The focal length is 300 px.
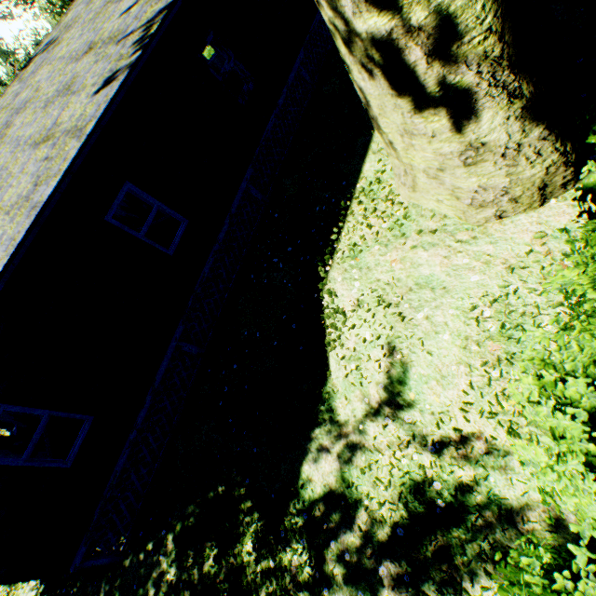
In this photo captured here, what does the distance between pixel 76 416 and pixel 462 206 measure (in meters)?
8.12

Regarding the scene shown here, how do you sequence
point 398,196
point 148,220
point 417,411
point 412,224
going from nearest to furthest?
point 417,411 < point 412,224 < point 398,196 < point 148,220

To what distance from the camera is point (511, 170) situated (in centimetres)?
339

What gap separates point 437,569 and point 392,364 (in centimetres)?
221

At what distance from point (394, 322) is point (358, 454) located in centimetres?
199

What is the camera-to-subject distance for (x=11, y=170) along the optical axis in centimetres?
600

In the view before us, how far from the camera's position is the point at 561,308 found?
309cm

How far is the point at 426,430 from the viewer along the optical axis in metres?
3.88

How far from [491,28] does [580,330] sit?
2.80 meters

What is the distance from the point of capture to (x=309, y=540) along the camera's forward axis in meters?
4.29

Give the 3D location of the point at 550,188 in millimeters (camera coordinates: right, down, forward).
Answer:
(2933, -1269, 3457)

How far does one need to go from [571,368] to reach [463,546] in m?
2.49

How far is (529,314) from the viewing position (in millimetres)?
3215

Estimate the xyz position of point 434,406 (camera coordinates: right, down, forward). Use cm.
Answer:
(174, 139, 381)

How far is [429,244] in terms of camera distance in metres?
4.44

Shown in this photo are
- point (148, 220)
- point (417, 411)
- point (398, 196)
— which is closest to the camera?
point (417, 411)

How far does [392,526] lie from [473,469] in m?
1.23

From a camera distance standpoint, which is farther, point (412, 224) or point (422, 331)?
point (412, 224)

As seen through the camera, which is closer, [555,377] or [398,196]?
[555,377]

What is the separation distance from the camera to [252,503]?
5.14 m

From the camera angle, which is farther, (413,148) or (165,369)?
(165,369)

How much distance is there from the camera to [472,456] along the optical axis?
3453 mm

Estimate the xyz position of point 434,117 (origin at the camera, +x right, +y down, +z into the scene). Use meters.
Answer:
(1.58, -2.09, 3.46)
